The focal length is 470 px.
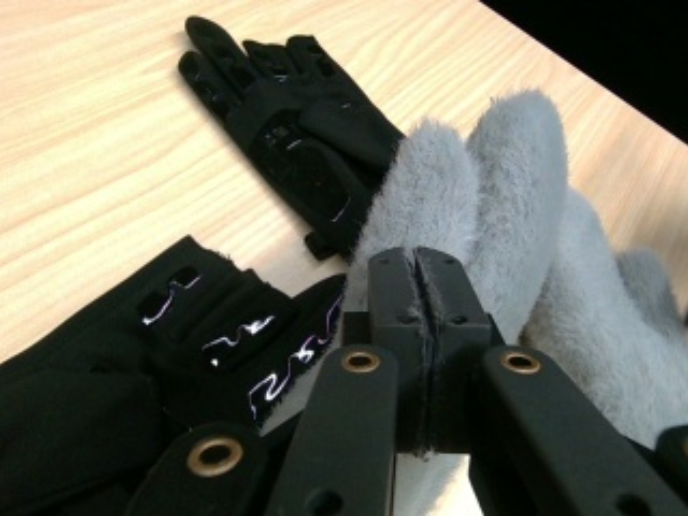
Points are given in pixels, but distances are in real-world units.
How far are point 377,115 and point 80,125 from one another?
0.538ft

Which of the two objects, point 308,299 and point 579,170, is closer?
point 308,299

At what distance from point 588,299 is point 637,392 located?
0.150ft

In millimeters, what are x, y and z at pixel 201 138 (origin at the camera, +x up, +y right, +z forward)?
(66, -78, 262)

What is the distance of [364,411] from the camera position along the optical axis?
6.1 centimetres

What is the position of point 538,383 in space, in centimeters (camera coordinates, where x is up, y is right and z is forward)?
(-1.8, 2.8, 6.5)

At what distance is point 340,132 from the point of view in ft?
0.876

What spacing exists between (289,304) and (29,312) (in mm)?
103

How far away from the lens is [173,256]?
7.92 inches

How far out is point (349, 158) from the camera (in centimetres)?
26.0

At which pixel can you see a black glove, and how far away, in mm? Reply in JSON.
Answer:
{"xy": [291, 119], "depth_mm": 265}

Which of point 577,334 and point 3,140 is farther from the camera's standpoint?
point 3,140

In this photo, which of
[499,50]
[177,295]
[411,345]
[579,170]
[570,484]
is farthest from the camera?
[499,50]

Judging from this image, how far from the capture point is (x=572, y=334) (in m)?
0.210

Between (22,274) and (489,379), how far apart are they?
204 mm

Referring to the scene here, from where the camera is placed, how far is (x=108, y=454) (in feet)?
0.524

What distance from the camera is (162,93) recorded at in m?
0.272

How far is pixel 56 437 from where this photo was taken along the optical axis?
0.156 meters
